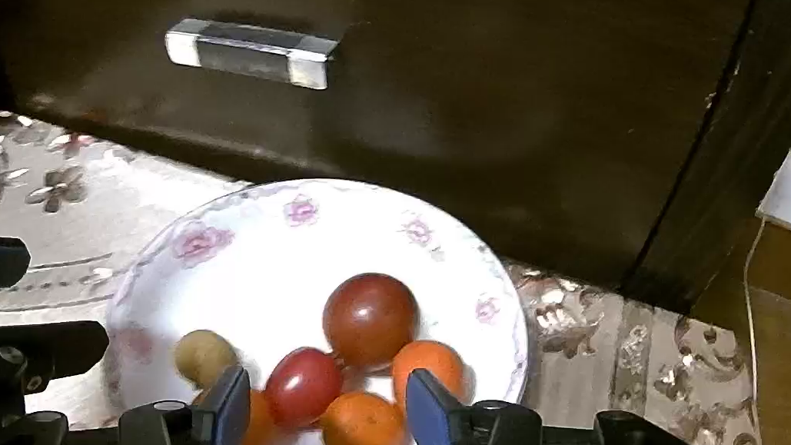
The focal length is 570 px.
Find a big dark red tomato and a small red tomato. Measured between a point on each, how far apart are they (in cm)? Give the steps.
Big dark red tomato: at (370, 320), depth ≈ 22.5 cm
Small red tomato: at (302, 386), depth ≈ 21.4 cm
Gap across the image ≈ 3.6 cm
Depth gap = 22.5 - 21.4 = 1.1 cm
Straight-line distance = √(gap across the image² + depth gap²) = √(3.6² + 1.1²) = 3.8 cm
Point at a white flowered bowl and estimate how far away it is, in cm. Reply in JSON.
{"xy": [204, 239], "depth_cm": 27.8}
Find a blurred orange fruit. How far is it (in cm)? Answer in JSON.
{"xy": [364, 430], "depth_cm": 20.0}
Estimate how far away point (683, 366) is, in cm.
24.7
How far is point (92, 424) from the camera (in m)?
0.228
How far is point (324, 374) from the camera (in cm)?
21.6
